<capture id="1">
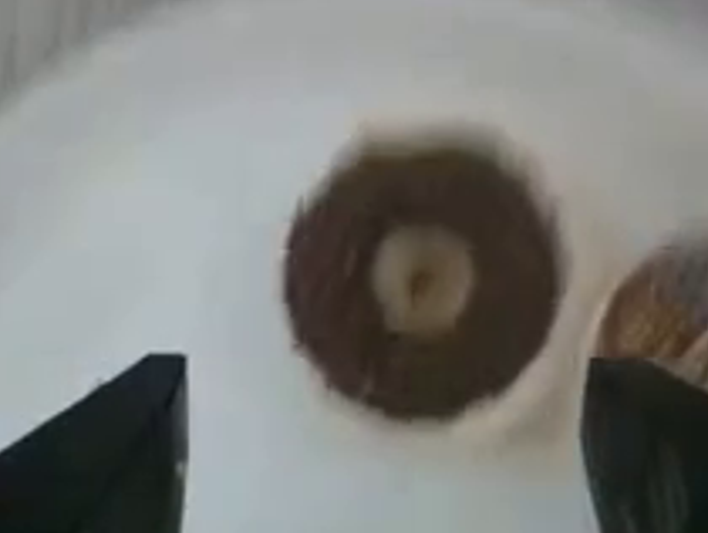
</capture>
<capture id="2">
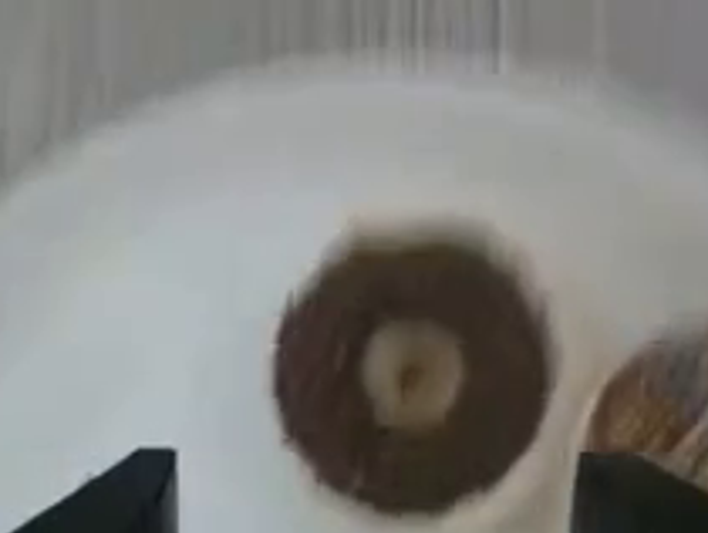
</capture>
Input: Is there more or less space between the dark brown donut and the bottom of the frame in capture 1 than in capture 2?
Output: more
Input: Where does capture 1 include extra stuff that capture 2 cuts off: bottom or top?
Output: bottom
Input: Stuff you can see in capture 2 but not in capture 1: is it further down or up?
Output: up
